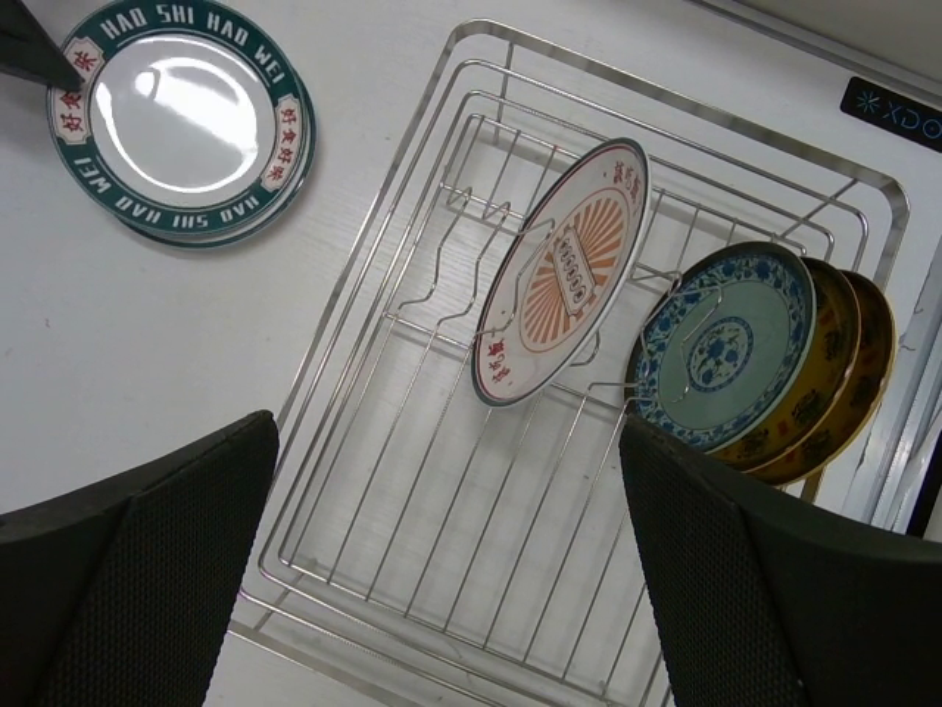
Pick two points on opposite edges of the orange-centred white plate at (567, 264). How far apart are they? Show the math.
True size ≈ 17.1 cm
Opposite edges: (492, 404), (633, 142)
Size in the image = √((633 - 492)² + (404 - 142)²) = 298 px
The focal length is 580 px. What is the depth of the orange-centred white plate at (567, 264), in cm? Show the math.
Depth = focal length × true size / size in the image = 580 × 17.1 / 298 = 33.3 cm
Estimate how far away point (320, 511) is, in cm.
43.7
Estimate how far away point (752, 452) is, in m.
0.34
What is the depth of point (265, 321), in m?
0.45
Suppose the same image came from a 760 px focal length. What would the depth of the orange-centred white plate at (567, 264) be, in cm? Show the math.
Depth = focal length × true size / size in the image = 760 × 17.1 / 298 = 43.6 cm
